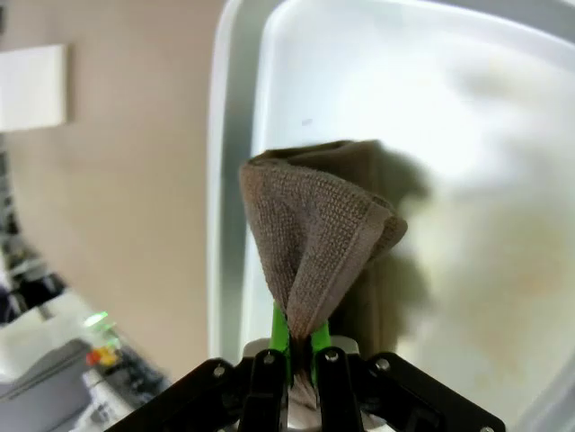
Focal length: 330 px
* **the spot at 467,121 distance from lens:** 14.6 cm
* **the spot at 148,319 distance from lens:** 38.3 cm
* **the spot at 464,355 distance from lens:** 18.3 cm
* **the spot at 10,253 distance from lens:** 158.3 cm
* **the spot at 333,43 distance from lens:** 16.6 cm
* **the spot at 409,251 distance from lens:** 18.4 cm
